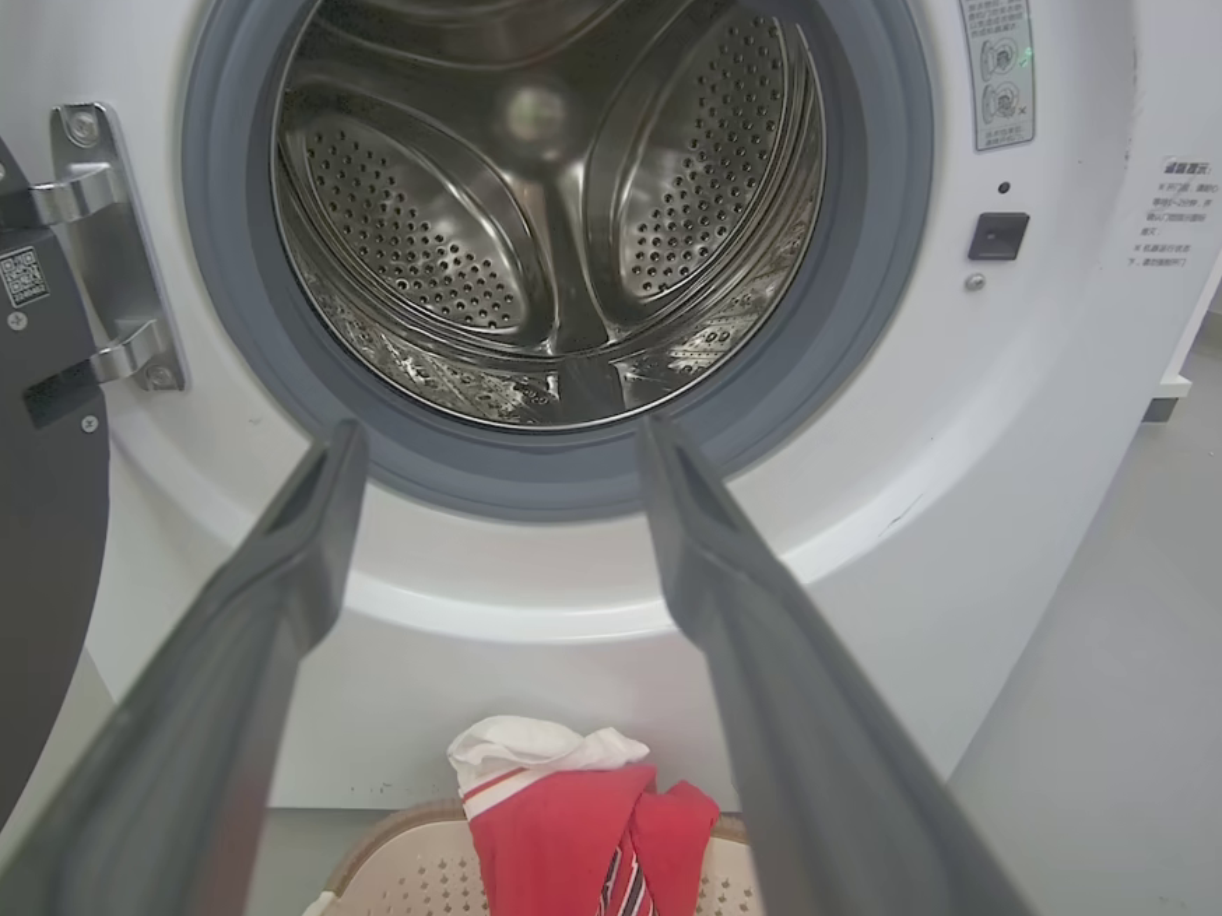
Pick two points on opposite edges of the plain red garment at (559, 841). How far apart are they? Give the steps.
True size ≈ 13.8 cm
Opposite edges: (474, 841), (706, 841)
Apparent size = 706 − 474 = 232 px
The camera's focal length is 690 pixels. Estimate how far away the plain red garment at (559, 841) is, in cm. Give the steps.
Depth = focal length × true size / apparent size = 690 × 13.8 / 232 = 41.0 cm
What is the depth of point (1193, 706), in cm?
61.6
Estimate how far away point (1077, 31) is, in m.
0.27
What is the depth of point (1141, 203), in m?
0.28
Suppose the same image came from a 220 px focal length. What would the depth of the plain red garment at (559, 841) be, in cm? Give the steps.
Depth = focal length × true size / apparent size = 220 × 13.8 / 232 = 13.1 cm
